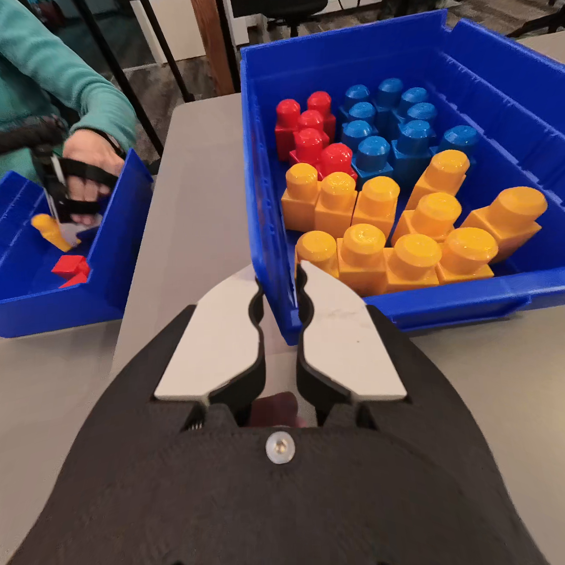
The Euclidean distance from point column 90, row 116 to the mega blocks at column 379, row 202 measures 489mm.
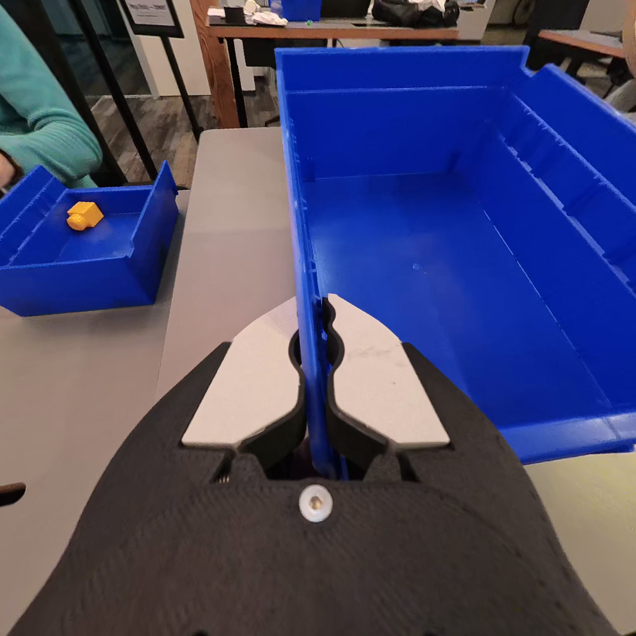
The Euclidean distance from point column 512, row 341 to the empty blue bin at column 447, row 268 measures 77mm.
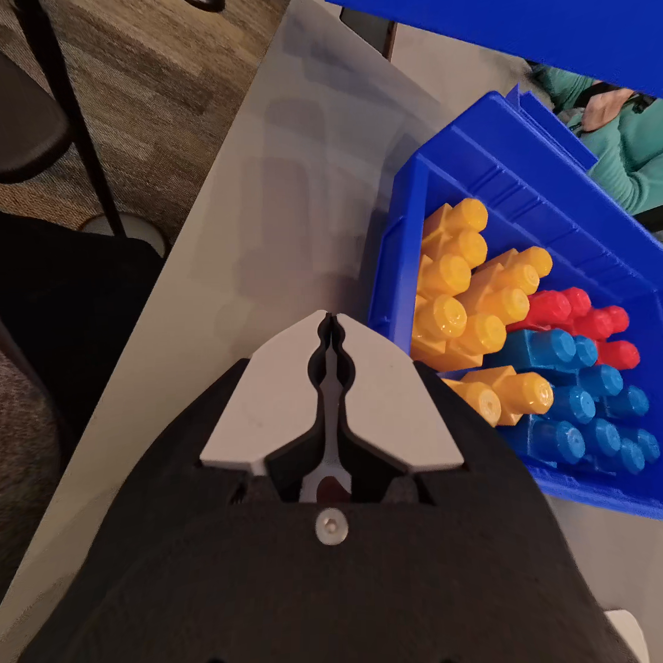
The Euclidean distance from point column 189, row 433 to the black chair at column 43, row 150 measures 228mm.
